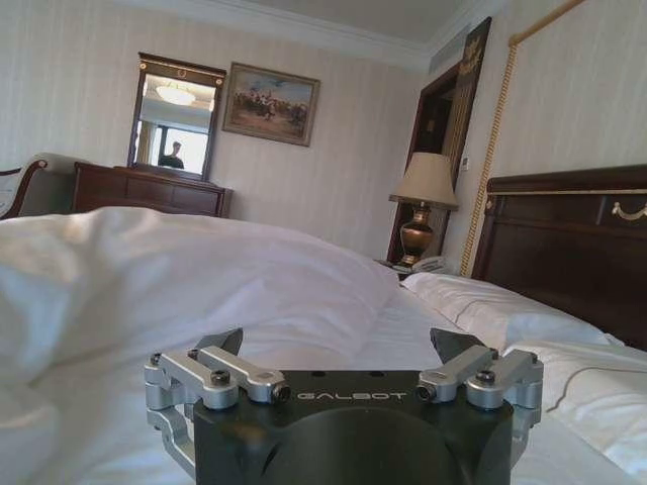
Quick one: depth of the spot at (522, 254)?
About 1.7 meters.

So how far away from us is the spot at (618, 243) in this picture?
It's about 1.2 meters away.

Give the 3D distance separating the spot at (522, 254) and the spot at (59, 150).
I'd say 3.7 meters.

How much distance separates the camera from the spot at (520, 327)?
Looks like 1.2 meters.

Give me the range from the camera to the spot at (59, 150).
Its depth is about 3.4 meters.

the depth at the spot at (509, 285)?
1.8 meters or so.

